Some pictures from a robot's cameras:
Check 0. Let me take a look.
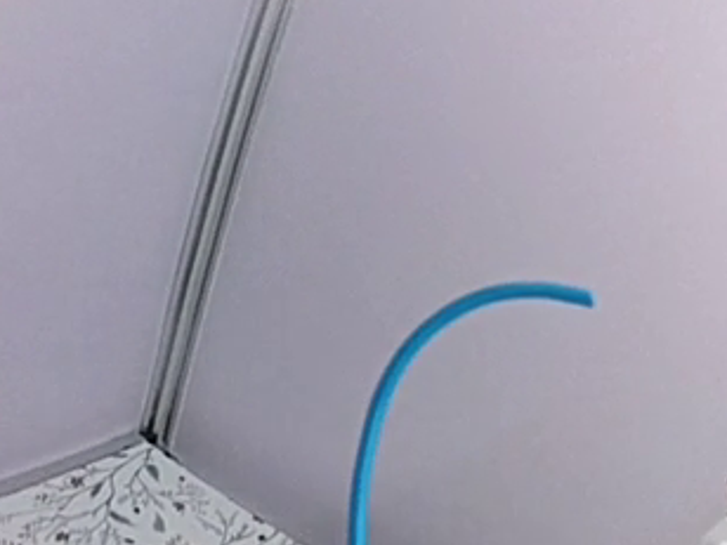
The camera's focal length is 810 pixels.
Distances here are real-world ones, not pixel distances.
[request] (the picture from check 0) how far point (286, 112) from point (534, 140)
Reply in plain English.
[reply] About 27.1 cm apart.
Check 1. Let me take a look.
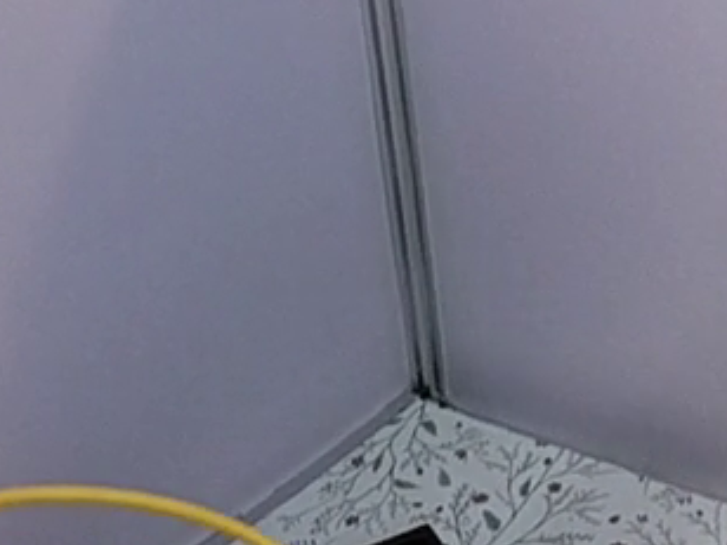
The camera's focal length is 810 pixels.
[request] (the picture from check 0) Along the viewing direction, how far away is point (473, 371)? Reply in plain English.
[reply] The camera is 76.2 cm from point (473, 371).
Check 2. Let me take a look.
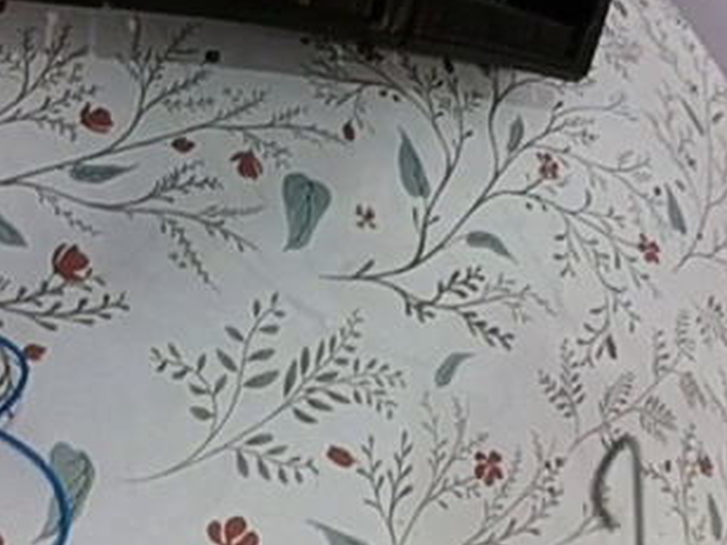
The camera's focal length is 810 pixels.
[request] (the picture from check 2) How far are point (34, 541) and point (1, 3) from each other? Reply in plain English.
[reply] Best guess: 17.5 cm.
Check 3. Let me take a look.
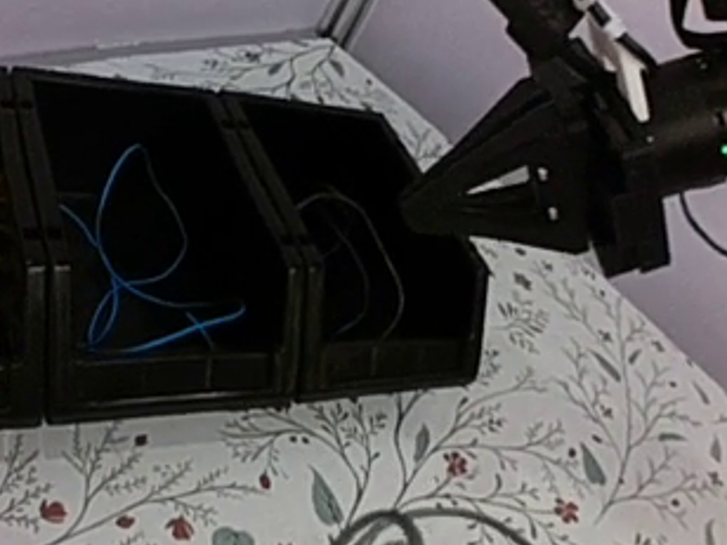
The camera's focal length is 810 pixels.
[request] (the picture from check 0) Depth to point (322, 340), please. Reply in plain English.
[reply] 84.1 cm from the camera.
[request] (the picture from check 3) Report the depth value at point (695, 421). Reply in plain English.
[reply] That's 57.7 cm.
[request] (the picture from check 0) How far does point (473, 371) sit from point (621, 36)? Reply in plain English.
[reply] Looks like 34.0 cm.
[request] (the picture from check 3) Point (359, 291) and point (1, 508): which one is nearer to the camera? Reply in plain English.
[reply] Point (1, 508) is nearer.
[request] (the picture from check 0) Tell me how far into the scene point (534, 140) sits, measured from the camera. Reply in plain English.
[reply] Point (534, 140) sits about 70.9 cm away.
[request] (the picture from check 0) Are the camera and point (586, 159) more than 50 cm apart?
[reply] yep
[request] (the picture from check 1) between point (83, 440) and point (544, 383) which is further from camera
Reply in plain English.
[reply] Point (544, 383), I'd say.
